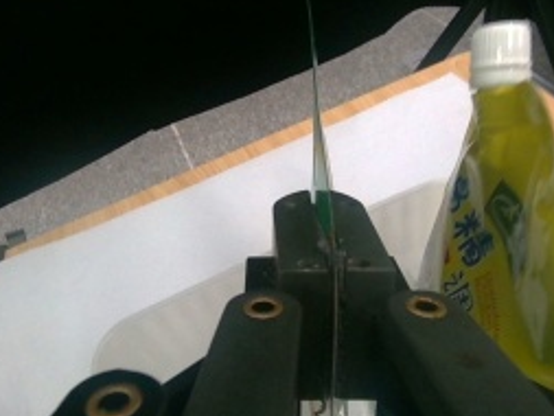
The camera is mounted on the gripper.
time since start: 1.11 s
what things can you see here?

a gripper, a bottle, a translucent tray-like object, a white surface and a tiled floor

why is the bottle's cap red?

it isn't, the cap is white

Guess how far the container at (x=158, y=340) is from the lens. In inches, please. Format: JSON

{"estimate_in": 10.9}

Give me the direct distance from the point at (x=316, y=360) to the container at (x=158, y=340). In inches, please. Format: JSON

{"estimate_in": 8.4}

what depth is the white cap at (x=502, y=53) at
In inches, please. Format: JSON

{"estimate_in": 6.3}

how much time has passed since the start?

1.11 s have passed since the start.

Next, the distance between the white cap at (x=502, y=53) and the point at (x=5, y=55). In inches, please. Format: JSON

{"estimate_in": 44.4}

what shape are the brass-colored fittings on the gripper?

they're round rings with a hole in the middle.

